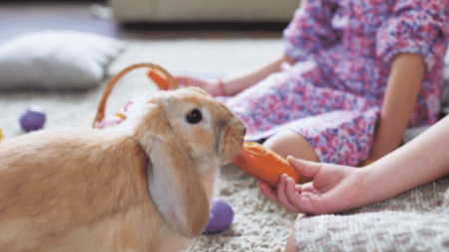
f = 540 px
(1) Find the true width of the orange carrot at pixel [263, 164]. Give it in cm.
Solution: 3.9
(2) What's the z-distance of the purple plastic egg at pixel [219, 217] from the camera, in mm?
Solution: 721
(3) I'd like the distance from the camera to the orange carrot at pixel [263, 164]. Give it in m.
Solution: 0.663
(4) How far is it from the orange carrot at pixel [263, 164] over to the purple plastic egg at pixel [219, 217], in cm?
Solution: 10.9
